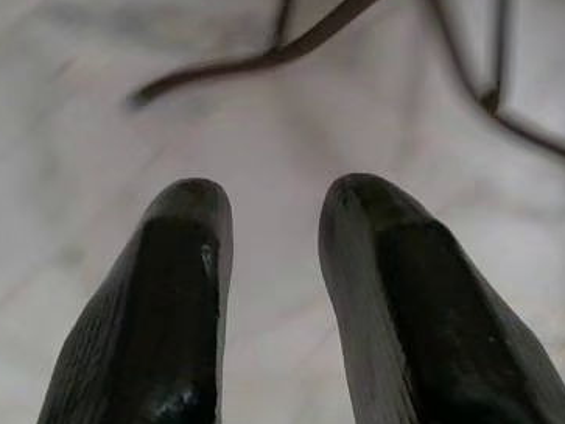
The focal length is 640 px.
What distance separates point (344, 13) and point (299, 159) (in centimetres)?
23.9

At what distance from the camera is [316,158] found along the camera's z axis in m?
0.844

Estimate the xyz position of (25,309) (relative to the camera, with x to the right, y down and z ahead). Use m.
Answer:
(-0.325, 0.123, 0.785)

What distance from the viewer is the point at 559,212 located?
0.858 m

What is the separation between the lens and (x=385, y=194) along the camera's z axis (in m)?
0.089

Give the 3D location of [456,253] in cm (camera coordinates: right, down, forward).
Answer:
(2.0, 0.5, 7.4)

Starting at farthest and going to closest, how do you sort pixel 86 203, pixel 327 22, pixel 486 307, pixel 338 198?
1. pixel 86 203
2. pixel 327 22
3. pixel 338 198
4. pixel 486 307

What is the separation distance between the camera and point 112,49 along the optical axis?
882 mm

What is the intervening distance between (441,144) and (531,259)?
185 mm

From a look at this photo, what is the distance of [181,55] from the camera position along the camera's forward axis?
0.882 meters

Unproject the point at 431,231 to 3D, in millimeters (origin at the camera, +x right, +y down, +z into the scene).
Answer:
(18, 2, 77)

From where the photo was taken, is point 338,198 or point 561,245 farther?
point 561,245

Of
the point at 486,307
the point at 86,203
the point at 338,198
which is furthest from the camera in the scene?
the point at 86,203

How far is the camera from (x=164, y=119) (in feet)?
2.795

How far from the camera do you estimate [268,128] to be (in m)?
0.854

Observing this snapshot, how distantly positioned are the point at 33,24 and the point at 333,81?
451mm

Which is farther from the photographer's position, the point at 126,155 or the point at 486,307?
the point at 126,155

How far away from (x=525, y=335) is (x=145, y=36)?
2.928ft

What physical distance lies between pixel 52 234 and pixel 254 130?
11.83 inches

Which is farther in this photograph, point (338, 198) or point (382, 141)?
point (382, 141)

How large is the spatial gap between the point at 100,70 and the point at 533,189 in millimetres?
613

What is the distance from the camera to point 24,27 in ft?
2.918

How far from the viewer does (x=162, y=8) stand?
90.6 cm
